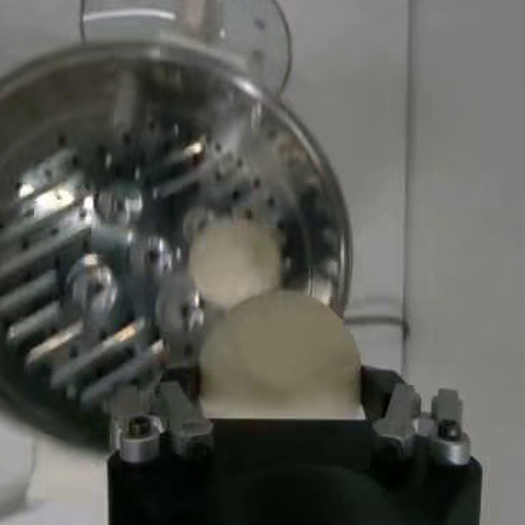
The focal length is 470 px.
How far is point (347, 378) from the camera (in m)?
0.226
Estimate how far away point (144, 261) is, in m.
0.391
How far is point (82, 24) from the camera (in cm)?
60.3
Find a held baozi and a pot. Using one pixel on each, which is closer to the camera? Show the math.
Held baozi: at (278, 357), depth ≈ 22.7 cm
Pot: at (10, 186), depth ≈ 37.2 cm
Compare the depths: 22.7 < 37.2
Closer: held baozi
